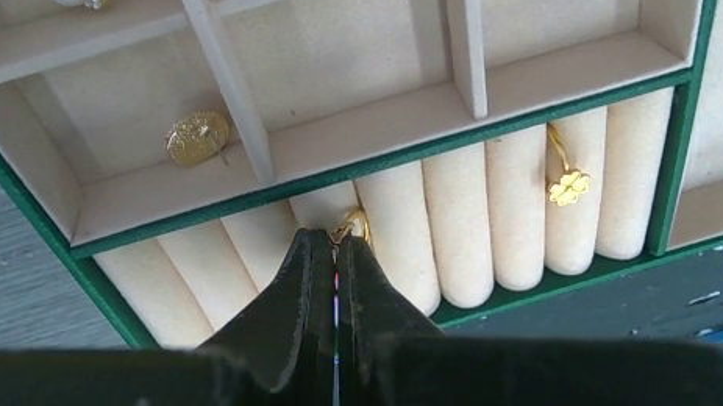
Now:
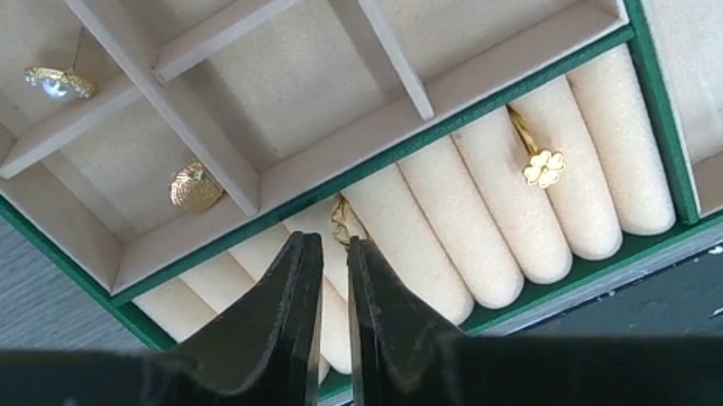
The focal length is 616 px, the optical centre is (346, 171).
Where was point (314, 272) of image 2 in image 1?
on the gripper
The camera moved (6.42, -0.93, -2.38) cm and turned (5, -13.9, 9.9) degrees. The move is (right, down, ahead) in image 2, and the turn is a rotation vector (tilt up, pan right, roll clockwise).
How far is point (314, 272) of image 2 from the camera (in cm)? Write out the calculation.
In image 1: it moves with the camera, so can't triangulate
Estimated depth ≈ 11.6 cm
